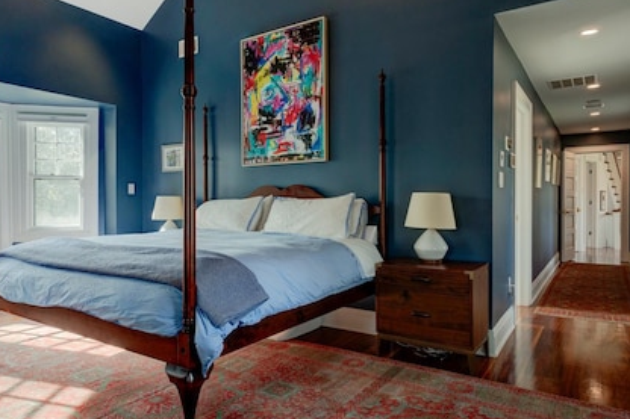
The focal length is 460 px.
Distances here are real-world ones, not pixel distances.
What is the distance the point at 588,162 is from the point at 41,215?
1060 cm

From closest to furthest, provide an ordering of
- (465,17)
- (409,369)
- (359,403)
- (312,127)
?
(359,403), (409,369), (465,17), (312,127)

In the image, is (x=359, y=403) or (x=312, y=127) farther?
(x=312, y=127)

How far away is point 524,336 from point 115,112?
4631mm

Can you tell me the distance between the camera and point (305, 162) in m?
4.17

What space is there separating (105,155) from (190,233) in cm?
391

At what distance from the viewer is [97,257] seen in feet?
7.57

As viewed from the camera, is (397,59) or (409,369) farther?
(397,59)

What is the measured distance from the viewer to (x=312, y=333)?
148 inches

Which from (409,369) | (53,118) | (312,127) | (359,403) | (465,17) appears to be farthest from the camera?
(53,118)

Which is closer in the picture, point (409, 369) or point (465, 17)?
point (409, 369)

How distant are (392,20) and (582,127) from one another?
19.2ft

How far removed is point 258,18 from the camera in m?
4.44

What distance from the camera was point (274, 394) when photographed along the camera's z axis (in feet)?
8.12

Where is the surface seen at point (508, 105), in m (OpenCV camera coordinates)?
(1.52, -0.83, 3.82)

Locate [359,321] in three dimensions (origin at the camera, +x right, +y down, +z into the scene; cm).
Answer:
(35, 91, 382)

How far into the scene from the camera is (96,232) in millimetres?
5112

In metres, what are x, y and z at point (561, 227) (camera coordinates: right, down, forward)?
(4.07, 0.30, 8.12)

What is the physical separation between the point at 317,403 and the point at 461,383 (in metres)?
0.88

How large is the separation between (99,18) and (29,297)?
369cm

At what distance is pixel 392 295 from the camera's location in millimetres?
3151

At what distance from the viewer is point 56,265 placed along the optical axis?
7.90ft

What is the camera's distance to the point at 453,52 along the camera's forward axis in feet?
11.4
